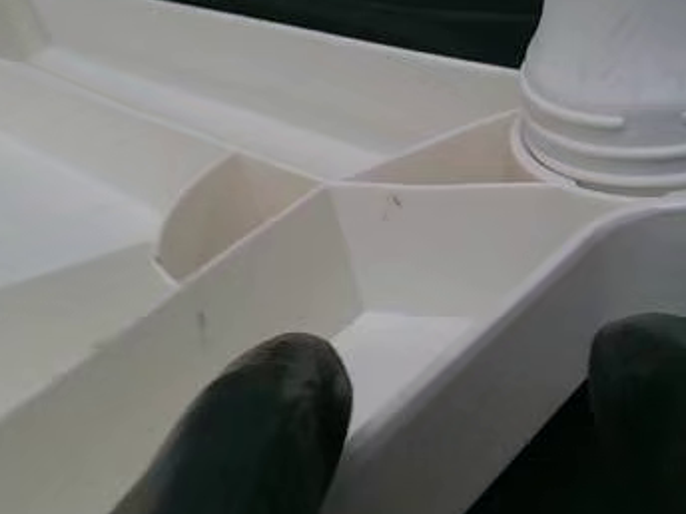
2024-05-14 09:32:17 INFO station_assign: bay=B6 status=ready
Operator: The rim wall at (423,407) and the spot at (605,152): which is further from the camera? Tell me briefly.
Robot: My answer is the spot at (605,152).
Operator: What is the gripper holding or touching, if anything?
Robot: It seems to be at the edge of a white plastic part.
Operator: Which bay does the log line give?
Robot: The log line gives bay B6.
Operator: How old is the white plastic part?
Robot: Can't tell from the photo.
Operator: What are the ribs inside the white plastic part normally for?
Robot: They normally stiffen and strengthen the part.
